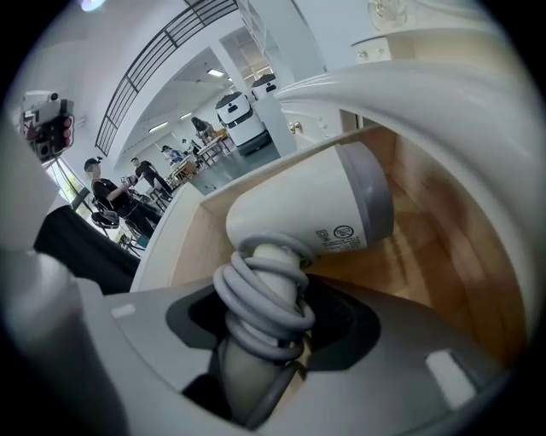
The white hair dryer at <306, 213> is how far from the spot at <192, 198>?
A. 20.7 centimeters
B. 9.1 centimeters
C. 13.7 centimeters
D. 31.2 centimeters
C
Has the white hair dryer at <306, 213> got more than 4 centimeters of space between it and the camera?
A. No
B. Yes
B
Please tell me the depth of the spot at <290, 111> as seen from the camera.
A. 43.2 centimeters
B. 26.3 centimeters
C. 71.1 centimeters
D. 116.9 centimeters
B
